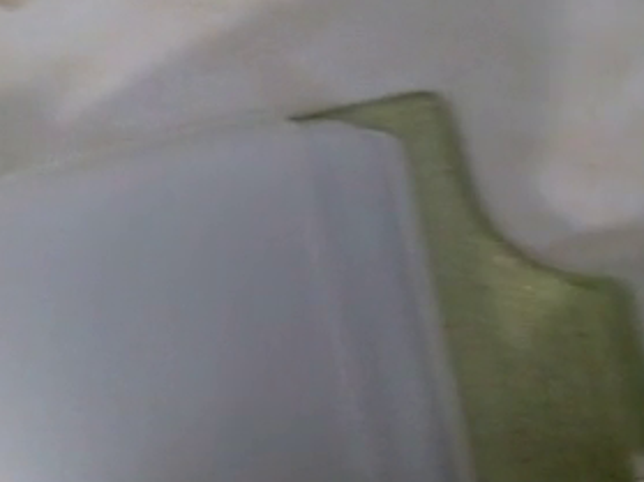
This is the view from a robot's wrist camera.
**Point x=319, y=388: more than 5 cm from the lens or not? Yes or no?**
yes

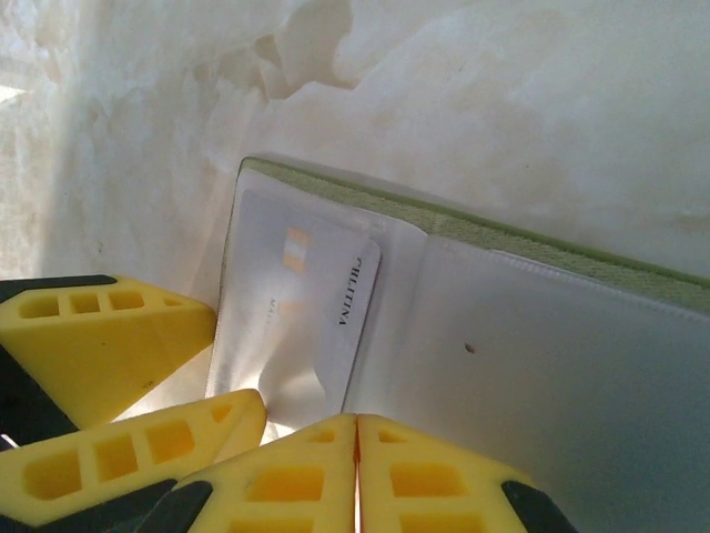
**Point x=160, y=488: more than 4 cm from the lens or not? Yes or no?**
yes

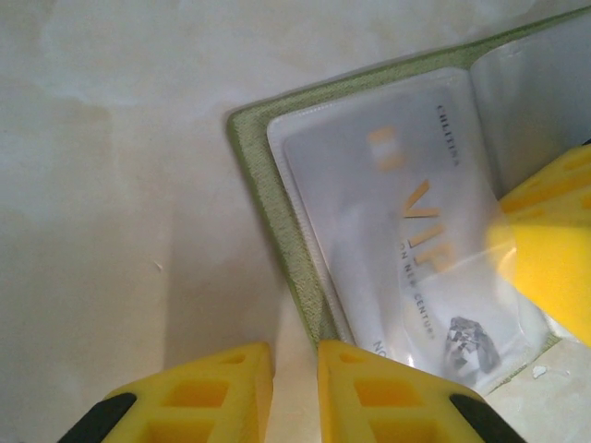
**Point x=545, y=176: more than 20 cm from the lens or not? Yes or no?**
no

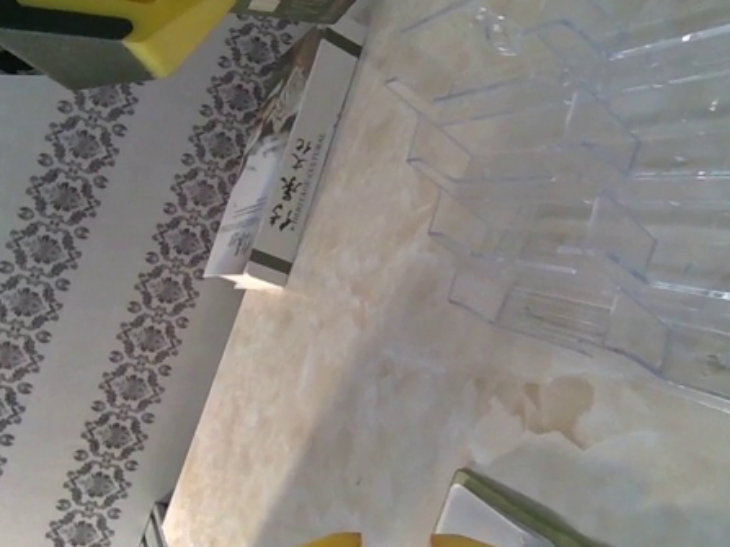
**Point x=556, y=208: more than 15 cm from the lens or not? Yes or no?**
yes

